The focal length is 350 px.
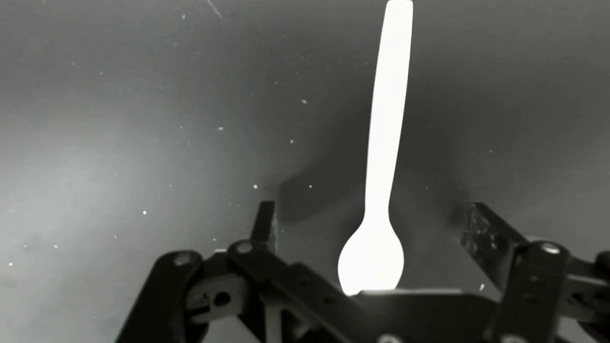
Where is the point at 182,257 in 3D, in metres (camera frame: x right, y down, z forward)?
(-0.038, 0.026, 0.107)

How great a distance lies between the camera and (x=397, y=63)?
14.4 centimetres

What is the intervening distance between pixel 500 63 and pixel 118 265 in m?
0.204

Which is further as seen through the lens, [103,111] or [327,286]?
[103,111]

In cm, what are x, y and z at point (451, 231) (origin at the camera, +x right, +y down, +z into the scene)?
(7.1, 2.9, 17.1)

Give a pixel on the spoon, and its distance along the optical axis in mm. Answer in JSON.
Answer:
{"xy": [387, 104], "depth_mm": 150}

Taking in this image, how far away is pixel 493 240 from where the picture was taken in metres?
0.135

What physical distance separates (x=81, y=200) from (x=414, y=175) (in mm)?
159

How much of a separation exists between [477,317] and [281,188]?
3.90 inches

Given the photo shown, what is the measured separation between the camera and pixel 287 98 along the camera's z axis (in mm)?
150

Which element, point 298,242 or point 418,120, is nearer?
point 418,120

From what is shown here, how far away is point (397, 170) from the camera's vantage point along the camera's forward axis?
16.1 cm

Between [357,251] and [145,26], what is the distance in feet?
0.453

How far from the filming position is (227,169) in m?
0.162

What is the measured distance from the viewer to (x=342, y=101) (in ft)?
0.493

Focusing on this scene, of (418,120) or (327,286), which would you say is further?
(418,120)

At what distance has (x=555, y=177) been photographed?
16.1cm

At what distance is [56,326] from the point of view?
0.648 ft
